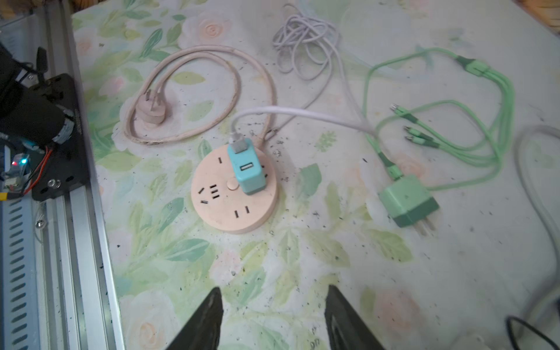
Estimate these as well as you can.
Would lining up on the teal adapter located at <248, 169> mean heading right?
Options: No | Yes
No
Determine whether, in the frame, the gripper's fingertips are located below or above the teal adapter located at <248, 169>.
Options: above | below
below
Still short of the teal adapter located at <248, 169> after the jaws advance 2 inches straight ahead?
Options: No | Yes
Yes
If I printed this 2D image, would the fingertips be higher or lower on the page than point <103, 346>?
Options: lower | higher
higher
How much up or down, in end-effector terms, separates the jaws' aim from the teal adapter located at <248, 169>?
up 0.7 inches
